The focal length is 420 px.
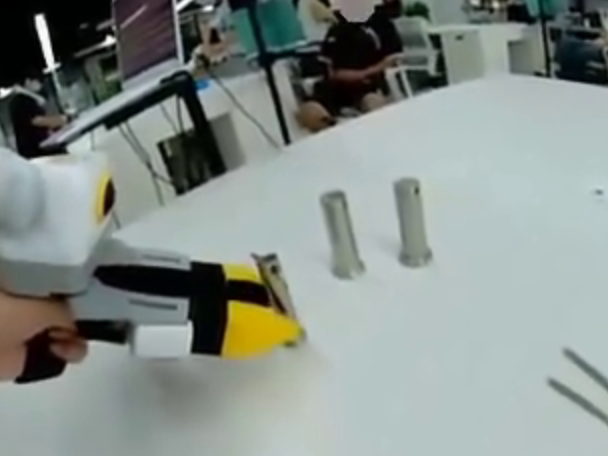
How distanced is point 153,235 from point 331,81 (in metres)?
1.997

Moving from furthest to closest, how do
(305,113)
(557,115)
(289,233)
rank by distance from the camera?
(305,113)
(557,115)
(289,233)

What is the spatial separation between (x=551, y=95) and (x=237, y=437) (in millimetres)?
842

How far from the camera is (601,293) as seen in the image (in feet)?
0.778

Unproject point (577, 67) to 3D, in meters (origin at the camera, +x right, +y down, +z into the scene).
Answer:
(2.659, -1.743, 3.365)

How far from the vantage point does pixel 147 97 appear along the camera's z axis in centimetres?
64.7

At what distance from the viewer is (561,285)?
0.836 ft

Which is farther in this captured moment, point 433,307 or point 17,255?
point 433,307

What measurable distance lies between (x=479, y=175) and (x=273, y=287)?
0.982ft

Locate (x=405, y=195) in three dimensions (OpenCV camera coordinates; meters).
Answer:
(0.071, -0.025, 0.296)

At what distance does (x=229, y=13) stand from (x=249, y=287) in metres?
1.952

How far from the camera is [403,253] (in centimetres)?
32.3

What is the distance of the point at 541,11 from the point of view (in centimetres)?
299.0

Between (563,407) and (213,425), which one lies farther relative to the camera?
(213,425)

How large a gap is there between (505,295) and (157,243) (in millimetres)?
385

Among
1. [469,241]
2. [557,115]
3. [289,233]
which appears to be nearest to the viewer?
[469,241]

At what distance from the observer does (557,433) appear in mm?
162

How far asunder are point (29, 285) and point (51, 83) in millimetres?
5447

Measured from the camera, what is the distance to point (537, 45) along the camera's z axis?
3265mm

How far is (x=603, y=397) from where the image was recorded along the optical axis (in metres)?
0.170

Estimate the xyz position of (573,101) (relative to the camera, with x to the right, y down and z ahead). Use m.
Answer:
(0.509, -0.270, 0.673)

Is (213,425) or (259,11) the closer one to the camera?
(213,425)

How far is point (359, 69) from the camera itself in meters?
2.260
